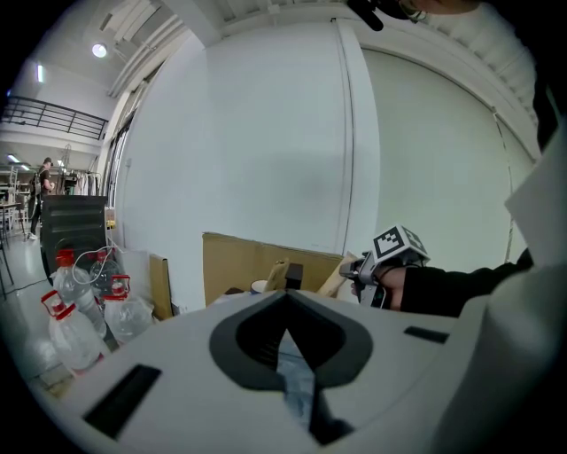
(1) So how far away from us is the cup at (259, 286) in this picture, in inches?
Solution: 14.6
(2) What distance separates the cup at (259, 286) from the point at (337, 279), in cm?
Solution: 22.4
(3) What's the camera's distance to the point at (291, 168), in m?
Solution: 0.475
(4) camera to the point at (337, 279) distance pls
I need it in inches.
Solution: 13.1
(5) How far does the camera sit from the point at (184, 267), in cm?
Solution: 62.7
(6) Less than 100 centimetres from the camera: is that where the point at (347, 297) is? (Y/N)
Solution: Y
